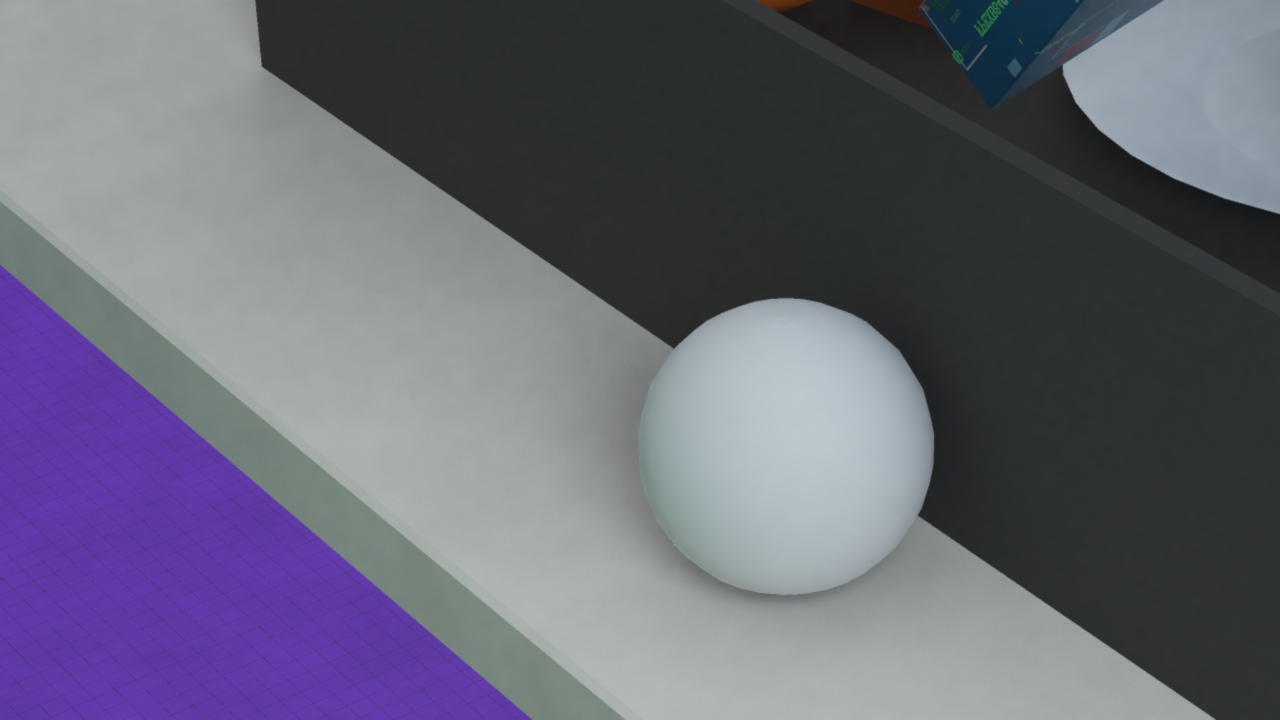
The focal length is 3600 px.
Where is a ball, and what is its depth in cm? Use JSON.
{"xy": [785, 447], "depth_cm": 87.1}
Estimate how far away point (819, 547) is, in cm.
88.1
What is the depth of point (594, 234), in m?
1.034
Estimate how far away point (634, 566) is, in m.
0.931
